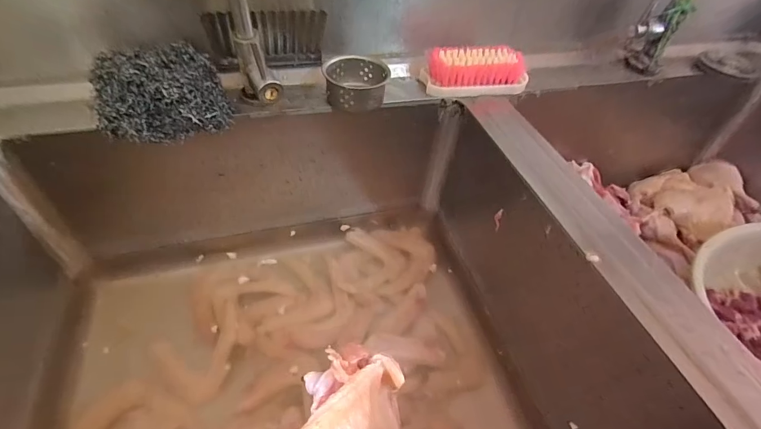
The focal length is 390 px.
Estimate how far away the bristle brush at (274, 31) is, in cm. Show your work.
Opposite edges: (200, 22), (326, 20)
Real size across the line of sight ≈ 14.1 cm
Size in the image = √((326 − 200)² + (22 − 20)²) = 126 px
Depth = focal length × real size ÷ size in the image = 390 × 14.1 ÷ 126 = 43.6 cm
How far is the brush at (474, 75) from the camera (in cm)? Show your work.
Opposite edges: (419, 73), (526, 70)
Real size across the line of sight ≈ 13.5 cm
Size in the image = √((526 − 419)² + (73 − 70)²) = 107 px
Depth = focal length × real size ÷ size in the image = 390 × 13.5 ÷ 107 = 49.2 cm
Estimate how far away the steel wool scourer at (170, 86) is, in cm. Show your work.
Opposite edges: (93, 108), (233, 108)
Real size across the line of sight ≈ 14.2 cm
Size in the image = 233 − 93 = 140 px
Depth = focal length × real size ÷ size in the image = 390 × 14.2 ÷ 140 = 39.6 cm
